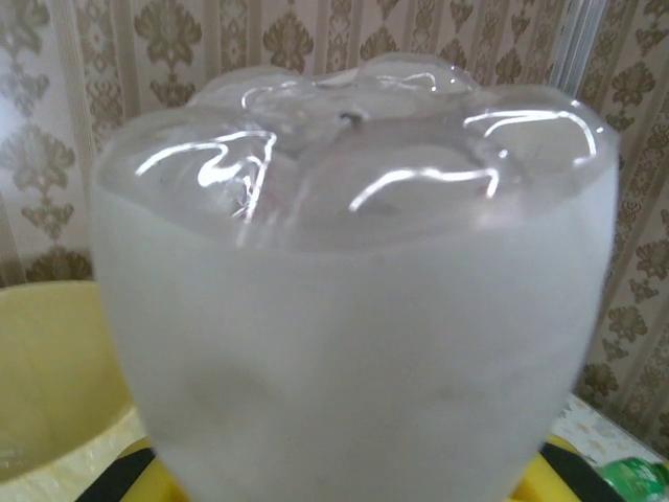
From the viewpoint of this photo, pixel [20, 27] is 377 millimetres away.
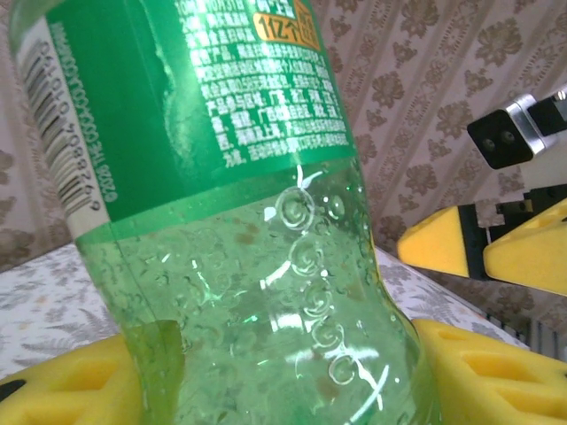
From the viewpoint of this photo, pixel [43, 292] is 483 millimetres away.
